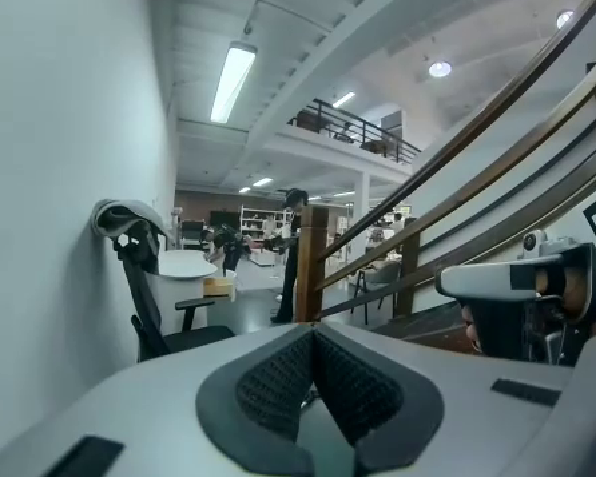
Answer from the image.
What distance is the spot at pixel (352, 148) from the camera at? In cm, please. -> 386.0cm.
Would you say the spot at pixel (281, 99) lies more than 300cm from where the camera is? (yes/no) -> No.
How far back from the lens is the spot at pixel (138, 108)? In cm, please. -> 96.0cm.
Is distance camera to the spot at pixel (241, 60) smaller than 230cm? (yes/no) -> Yes.
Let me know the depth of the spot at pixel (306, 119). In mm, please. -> 3819mm.
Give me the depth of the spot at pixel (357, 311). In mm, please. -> 2801mm.
